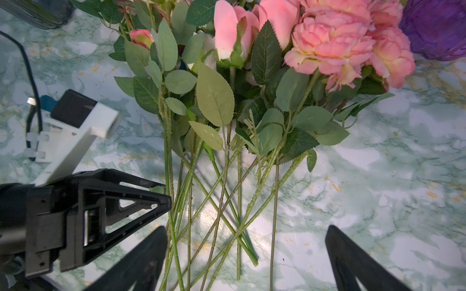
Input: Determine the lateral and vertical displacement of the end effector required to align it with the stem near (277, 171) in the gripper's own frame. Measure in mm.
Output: right by 47 millimetres, then down by 46 millimetres
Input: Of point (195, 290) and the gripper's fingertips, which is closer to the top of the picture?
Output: the gripper's fingertips
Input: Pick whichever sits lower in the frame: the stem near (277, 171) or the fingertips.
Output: the fingertips
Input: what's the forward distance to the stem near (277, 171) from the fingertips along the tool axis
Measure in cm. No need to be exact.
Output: 12 centimetres
